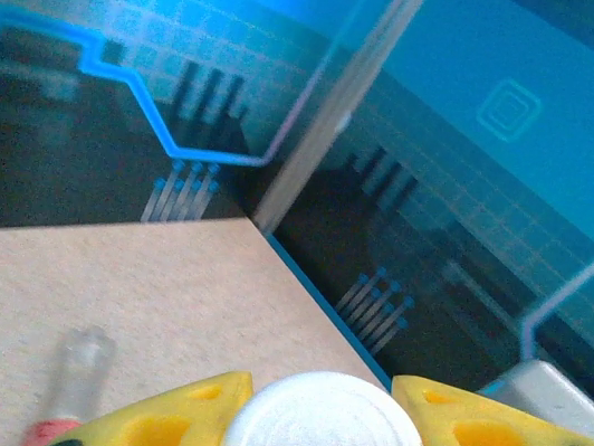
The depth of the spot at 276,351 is 0.689 meters.
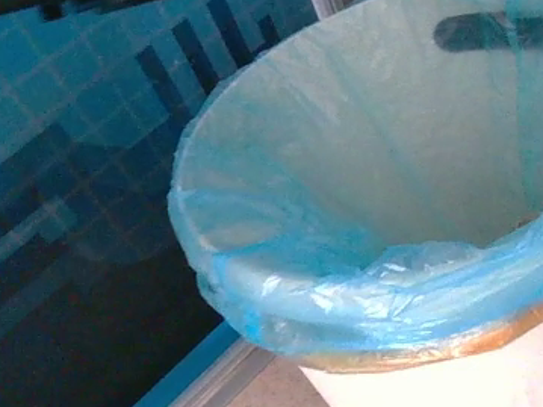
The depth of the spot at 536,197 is 0.422 meters.
